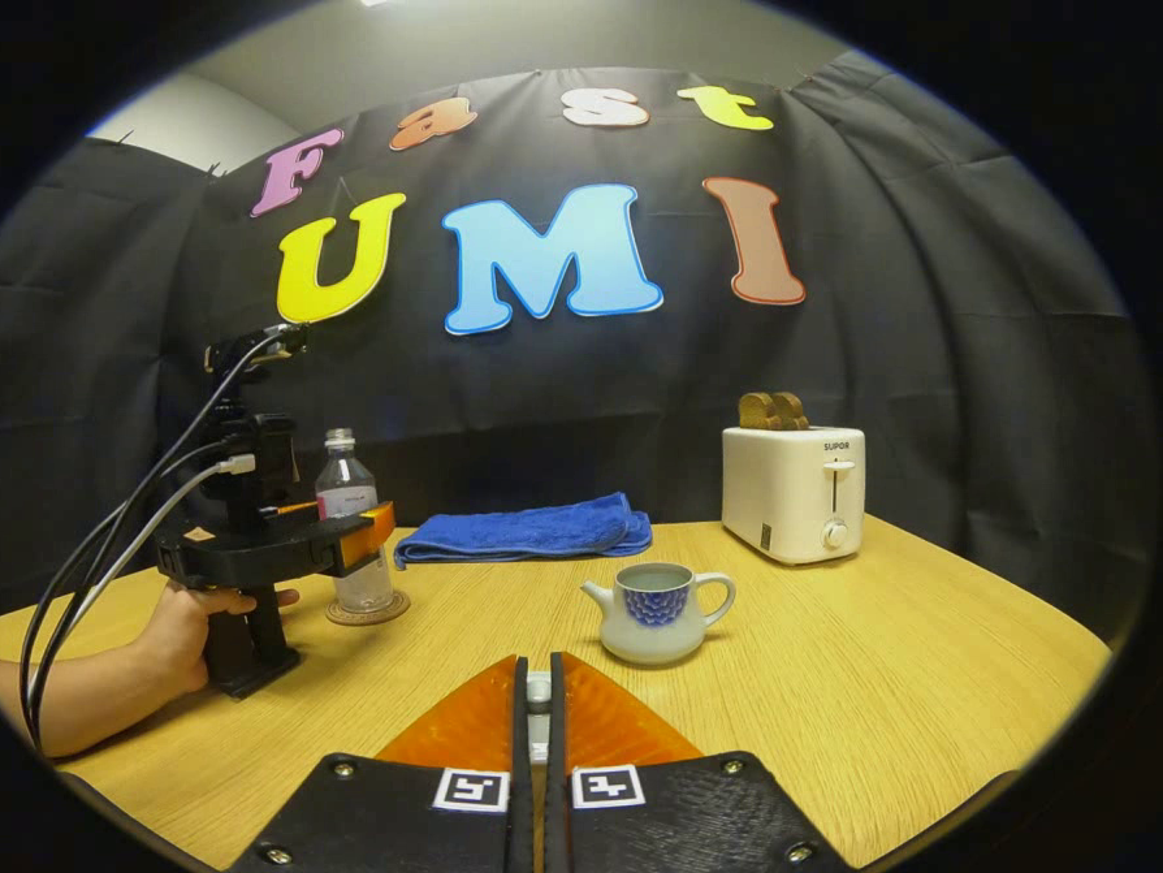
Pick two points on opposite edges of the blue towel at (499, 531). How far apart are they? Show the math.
Real size ≈ 34.6 cm
Endpoints: (407, 537), (649, 523)
Size in the image = √((649 - 407)² + (537 - 523)²) = 242 px
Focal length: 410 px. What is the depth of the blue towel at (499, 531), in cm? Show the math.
Depth = focal length × real size / size in the image = 410 × 34.6 / 242 = 58.6 cm
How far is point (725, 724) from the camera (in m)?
0.180
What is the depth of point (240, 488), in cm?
23.3
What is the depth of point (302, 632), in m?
0.323
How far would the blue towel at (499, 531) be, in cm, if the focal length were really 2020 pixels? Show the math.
Depth = focal length × real size / size in the image = 2020 × 34.6 / 242 = 288.8 cm
